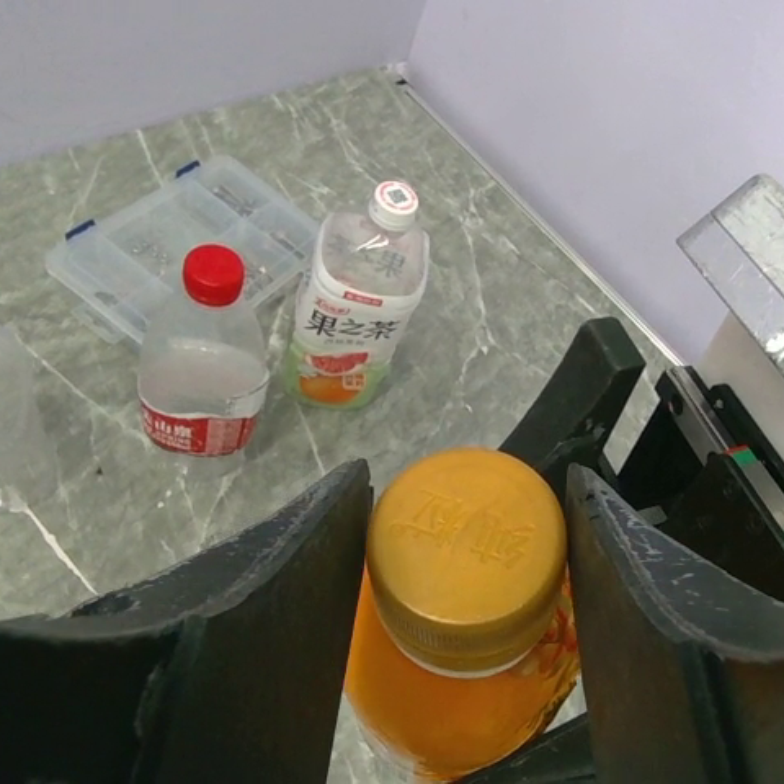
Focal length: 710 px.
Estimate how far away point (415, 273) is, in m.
0.50
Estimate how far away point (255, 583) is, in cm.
8.2
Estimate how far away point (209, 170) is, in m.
0.65
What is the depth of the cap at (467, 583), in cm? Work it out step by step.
Physical span ≈ 4.3 cm
Opposite edges: (467, 448), (467, 672)
Span in pixels = 672 - 448 = 224 px
Depth = focal length × physical span / span in pixels = 710 × 4.3 / 224 = 13.6 cm
